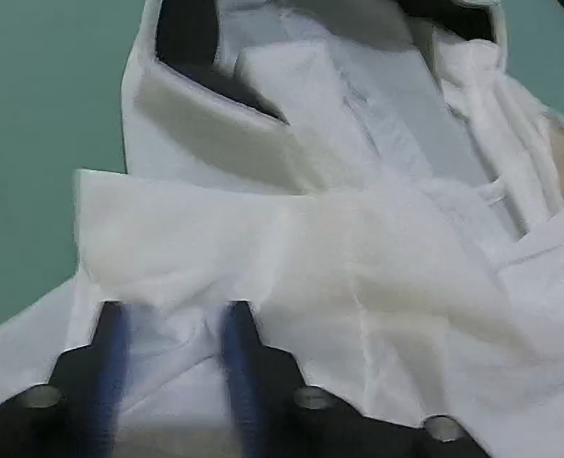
<question>the depth at pixel column 196, row 176?</question>
<answer>14.5 cm</answer>
<question>Estimate depth: pixel column 283, row 221.</question>
<answer>13.3 cm</answer>
<question>Can you measure pixel column 283, row 221 to pixel column 65, row 165?</question>
<answer>7.9 cm</answer>
<question>Is the separation between pixel column 65, row 165 and the camera under 8 cm? (yes/no)</question>
<answer>no</answer>
<question>Tell me if pixel column 164, row 98 is beyond 20 cm from the camera. (yes/no)</question>
<answer>no</answer>
